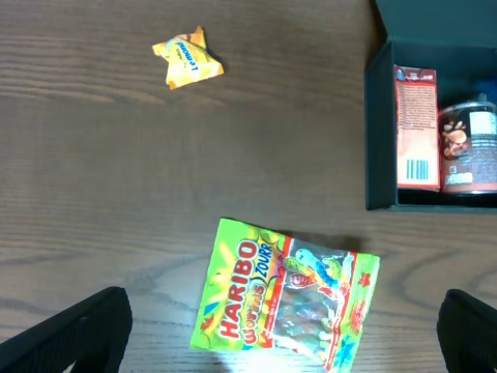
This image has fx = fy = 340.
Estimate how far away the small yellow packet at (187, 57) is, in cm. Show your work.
Real size: about 5.8 cm
Endpoints: (178, 36), (197, 81)
Size in pixels = sqrt((197 - 178)^2 + (81 - 36)^2) = 49 px
Depth = focal length * real size / size in pixels = 340 * 5.8 / 49 = 40.2 cm
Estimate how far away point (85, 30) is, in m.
0.412
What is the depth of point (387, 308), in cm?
40.3
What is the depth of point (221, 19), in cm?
42.8
